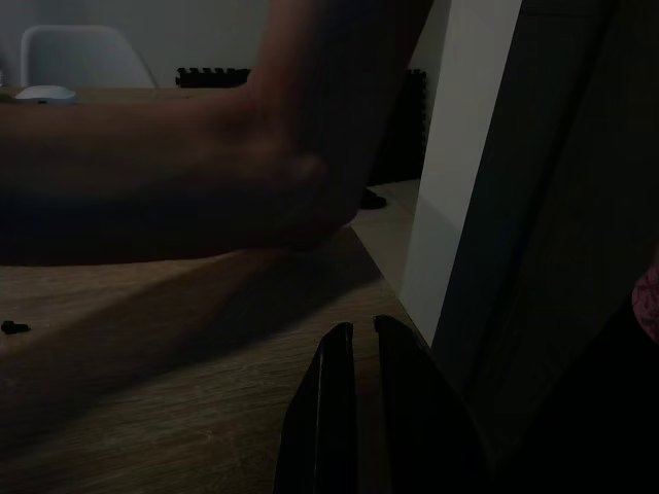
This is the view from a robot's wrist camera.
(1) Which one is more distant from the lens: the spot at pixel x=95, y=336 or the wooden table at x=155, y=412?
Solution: the spot at pixel x=95, y=336
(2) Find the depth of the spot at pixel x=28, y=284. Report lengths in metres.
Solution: 0.208m
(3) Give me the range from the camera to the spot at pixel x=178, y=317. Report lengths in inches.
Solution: 7.5in
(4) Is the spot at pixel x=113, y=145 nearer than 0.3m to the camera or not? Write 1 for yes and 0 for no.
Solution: 1
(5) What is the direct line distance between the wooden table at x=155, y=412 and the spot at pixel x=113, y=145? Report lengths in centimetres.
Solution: 9.5cm
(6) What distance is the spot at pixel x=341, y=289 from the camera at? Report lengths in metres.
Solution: 0.215m
